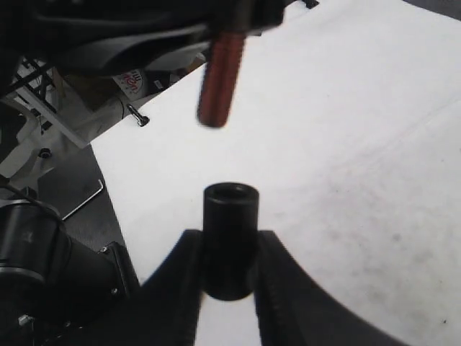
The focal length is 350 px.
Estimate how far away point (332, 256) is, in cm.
39.2
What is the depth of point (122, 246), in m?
0.52
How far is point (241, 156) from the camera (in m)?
0.53
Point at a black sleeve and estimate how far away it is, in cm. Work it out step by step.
Location: (230, 238)
Edge pixels: (229, 301), (231, 182)
Size in pixels = sqrt((231 - 229)^2 + (301 - 182)^2) = 119 px
Actual size ≈ 3.7 cm
Distance = focal length * actual size / size in pixels = 350 * 3.7 / 119 = 10.9 cm
